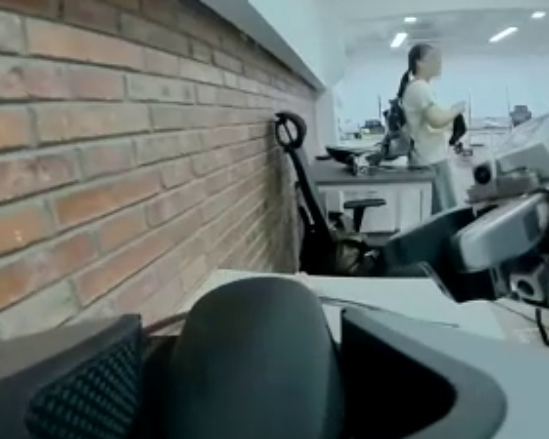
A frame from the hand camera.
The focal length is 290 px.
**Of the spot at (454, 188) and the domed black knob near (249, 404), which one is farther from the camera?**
The spot at (454, 188).

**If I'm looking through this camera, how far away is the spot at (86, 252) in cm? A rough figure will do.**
38 cm.

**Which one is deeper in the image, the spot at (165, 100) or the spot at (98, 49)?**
The spot at (165, 100).

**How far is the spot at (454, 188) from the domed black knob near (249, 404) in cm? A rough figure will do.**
205 cm.

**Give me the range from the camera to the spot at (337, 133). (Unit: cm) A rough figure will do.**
293 cm.

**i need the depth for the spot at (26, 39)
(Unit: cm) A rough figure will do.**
24 cm.

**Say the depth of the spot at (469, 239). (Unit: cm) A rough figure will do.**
17 cm.

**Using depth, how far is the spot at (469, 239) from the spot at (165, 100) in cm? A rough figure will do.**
56 cm.

